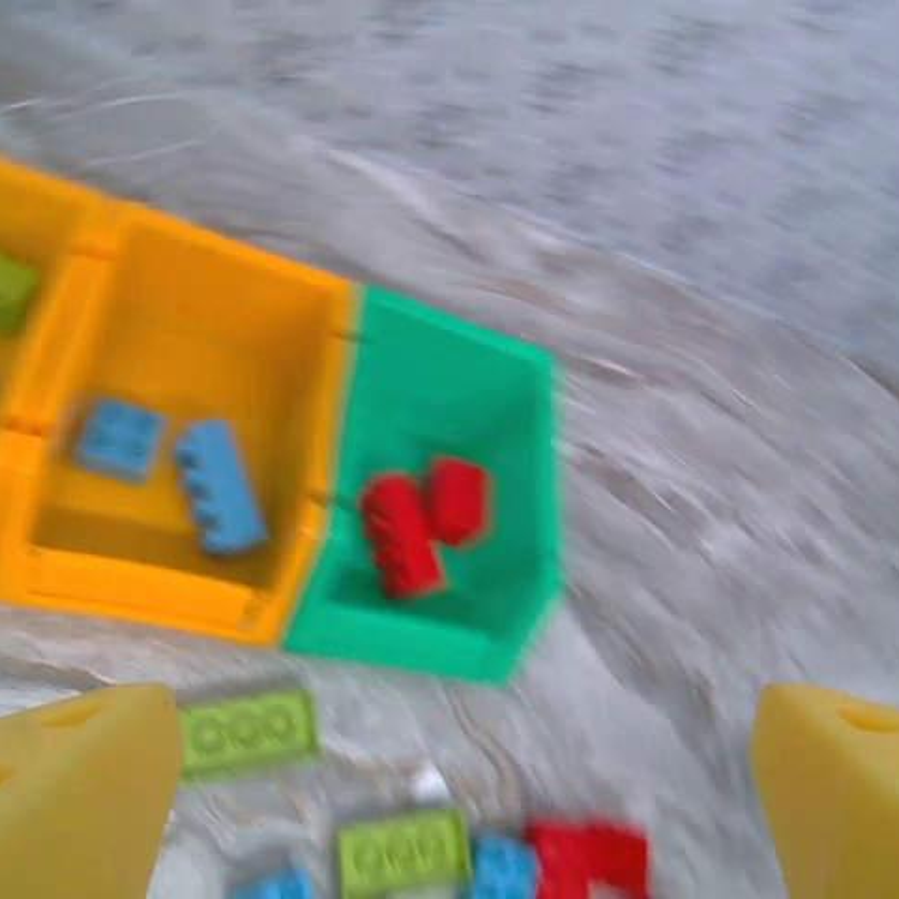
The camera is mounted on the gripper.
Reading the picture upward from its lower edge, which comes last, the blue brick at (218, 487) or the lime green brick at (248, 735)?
The blue brick.
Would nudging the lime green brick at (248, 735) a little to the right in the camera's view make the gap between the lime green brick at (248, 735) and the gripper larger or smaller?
Smaller.
